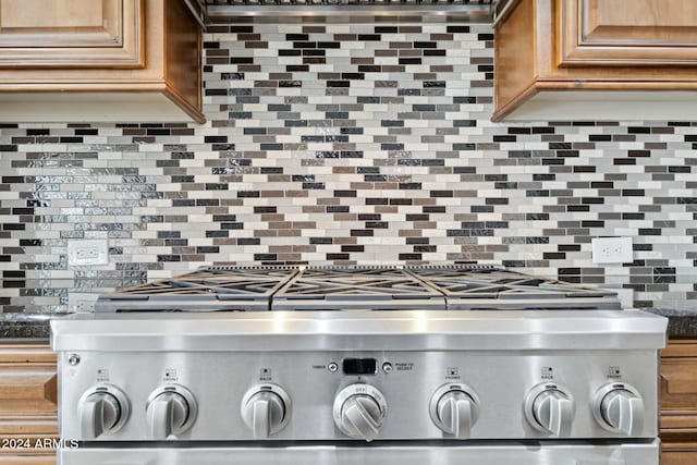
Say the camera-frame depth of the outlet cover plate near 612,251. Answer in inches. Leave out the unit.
59
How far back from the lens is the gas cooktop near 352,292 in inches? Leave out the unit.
41
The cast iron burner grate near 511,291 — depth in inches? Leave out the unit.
42
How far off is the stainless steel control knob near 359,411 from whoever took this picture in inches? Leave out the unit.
34
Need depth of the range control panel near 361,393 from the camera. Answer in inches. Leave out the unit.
35
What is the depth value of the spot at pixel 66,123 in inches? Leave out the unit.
58
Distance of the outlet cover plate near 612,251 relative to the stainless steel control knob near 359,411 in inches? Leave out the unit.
37
